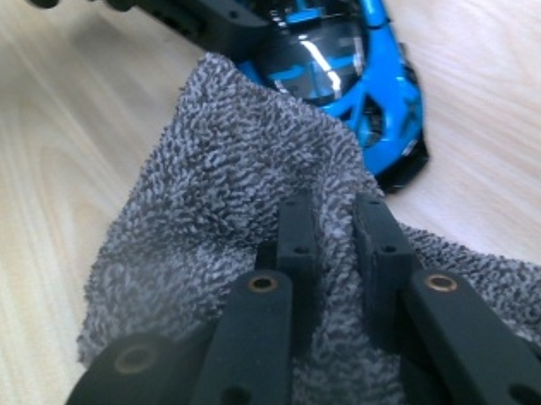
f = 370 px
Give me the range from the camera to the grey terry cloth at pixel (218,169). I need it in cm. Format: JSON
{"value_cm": 9.8}
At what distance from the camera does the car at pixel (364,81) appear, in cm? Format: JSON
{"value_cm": 12.4}
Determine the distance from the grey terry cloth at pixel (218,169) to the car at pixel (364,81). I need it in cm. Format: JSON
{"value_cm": 6.1}
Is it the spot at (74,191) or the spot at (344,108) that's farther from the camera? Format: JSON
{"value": "spot at (74,191)"}
